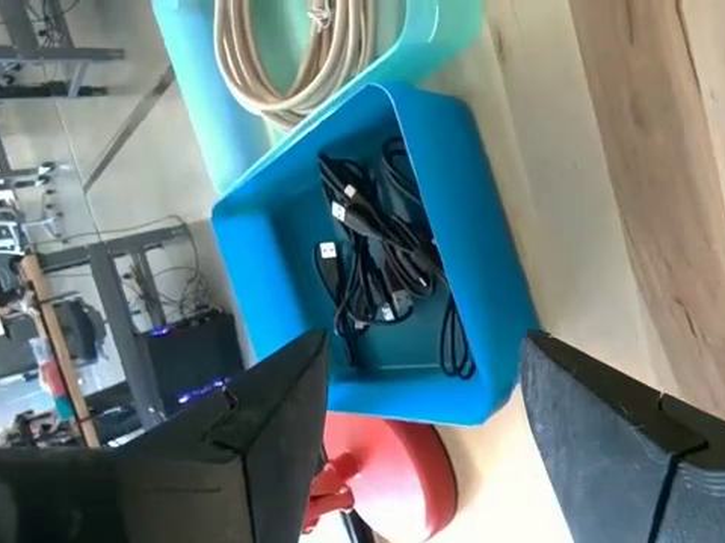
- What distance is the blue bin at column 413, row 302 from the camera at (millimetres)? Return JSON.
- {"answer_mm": 348}
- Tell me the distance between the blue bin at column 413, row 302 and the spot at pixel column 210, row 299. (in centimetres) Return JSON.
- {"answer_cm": 279.1}
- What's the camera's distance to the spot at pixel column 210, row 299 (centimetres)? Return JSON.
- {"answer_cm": 297.1}
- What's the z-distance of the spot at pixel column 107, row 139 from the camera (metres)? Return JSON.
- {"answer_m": 3.717}
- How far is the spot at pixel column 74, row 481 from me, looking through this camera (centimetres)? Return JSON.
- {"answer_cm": 3.5}
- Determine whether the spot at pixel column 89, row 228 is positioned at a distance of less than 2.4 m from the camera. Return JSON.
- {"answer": false}
